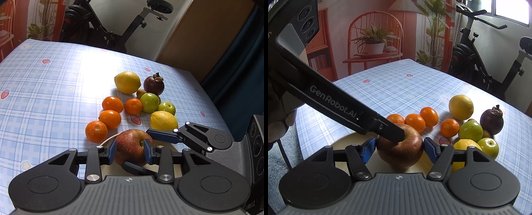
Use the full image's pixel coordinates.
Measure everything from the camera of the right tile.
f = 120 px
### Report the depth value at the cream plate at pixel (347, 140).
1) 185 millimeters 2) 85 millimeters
1) 185 millimeters

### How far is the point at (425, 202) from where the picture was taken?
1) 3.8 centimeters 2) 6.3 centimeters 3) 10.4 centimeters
1) 3.8 centimeters

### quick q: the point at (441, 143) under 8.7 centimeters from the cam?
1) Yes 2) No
2) No

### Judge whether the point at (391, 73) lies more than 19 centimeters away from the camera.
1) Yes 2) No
1) Yes

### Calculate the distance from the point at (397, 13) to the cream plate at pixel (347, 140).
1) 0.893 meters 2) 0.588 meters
1) 0.893 meters

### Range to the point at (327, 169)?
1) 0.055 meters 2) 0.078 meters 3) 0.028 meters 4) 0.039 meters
1) 0.055 meters

